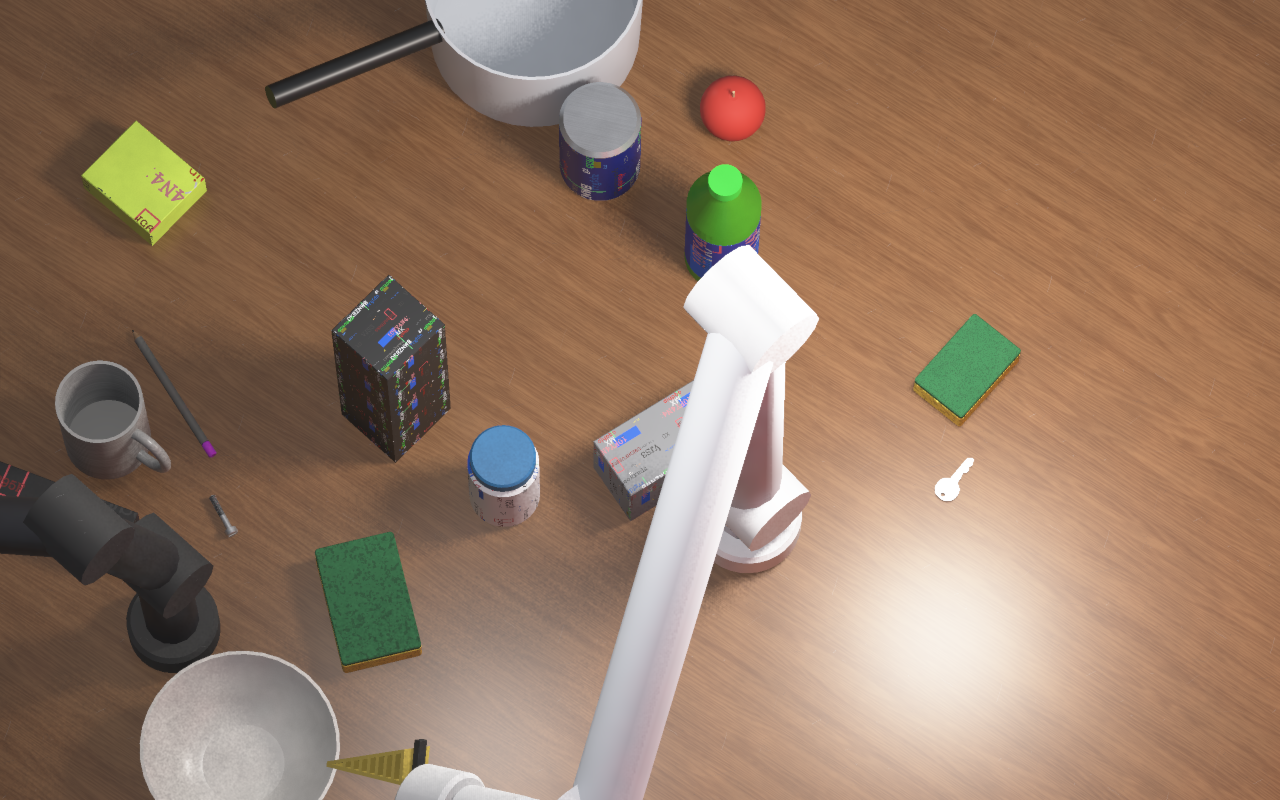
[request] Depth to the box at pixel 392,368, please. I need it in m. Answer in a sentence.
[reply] That's 4.88 m.
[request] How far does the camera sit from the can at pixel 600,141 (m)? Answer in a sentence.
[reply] It's 5.07 m away.
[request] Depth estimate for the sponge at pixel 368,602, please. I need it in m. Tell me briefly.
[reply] Estimated at 5.00 m.
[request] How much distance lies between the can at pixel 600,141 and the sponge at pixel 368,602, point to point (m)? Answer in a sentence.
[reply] It's about 0.46 m.
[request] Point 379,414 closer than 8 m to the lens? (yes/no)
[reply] Yes
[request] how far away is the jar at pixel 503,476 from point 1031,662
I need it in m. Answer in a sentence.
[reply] I'd say 0.50 m.
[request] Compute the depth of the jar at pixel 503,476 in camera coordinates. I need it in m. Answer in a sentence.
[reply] The depth is 4.96 m.
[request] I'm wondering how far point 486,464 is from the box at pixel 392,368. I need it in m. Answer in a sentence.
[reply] It's about 0.14 m.
